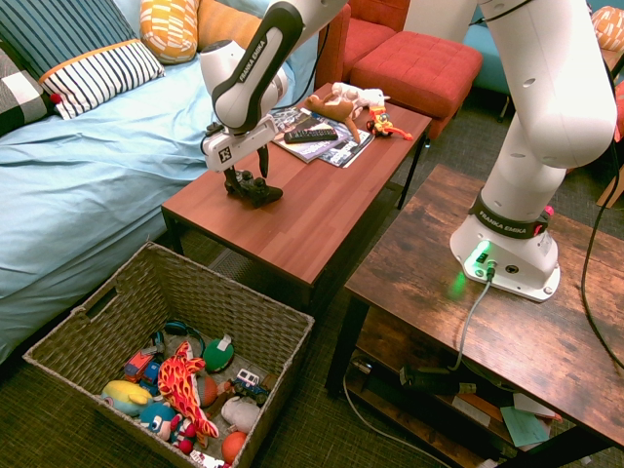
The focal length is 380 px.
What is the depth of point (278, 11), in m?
0.58
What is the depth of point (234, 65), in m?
0.76
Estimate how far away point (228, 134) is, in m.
0.86
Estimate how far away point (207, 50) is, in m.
0.75
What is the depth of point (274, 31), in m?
0.60
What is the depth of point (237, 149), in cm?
89.3
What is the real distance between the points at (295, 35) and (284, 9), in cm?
3.9
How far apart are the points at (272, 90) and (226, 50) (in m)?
0.12
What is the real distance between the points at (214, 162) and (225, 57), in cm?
22.1
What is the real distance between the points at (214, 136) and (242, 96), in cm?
19.4
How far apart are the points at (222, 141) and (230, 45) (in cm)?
19.8
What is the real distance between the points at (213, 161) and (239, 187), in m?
0.12
